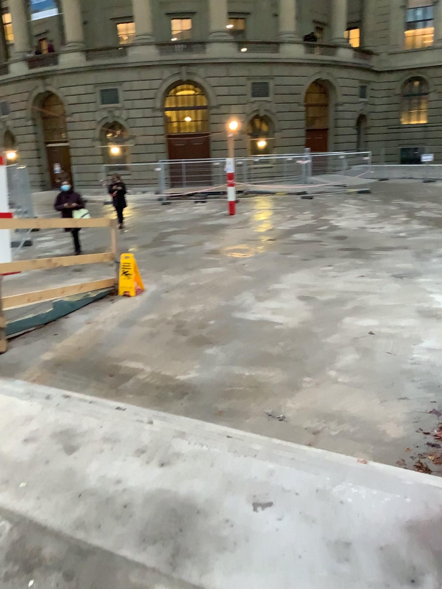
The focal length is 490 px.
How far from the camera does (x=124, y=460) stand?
7.27 ft

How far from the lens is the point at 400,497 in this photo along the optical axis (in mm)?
1895

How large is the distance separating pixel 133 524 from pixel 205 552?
1.00 ft

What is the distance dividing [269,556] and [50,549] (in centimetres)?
77

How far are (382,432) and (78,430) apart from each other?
7.73 ft

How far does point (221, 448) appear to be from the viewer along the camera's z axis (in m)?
2.31

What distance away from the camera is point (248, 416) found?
4.06 m

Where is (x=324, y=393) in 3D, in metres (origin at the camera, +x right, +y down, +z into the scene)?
(0.93, 0.94, 4.35)

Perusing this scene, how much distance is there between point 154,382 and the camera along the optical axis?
4.72 metres

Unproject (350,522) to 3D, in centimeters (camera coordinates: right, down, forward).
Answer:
(47, 85, 177)

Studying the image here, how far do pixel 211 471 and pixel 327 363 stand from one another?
3.05 meters

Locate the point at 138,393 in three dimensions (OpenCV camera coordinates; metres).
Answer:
(-0.75, 0.97, 4.50)

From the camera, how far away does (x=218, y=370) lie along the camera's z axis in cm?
489

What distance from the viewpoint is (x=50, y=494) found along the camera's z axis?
2.00 metres

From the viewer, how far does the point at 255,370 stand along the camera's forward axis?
485 cm

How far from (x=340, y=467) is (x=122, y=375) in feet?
9.94

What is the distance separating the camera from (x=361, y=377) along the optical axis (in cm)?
459
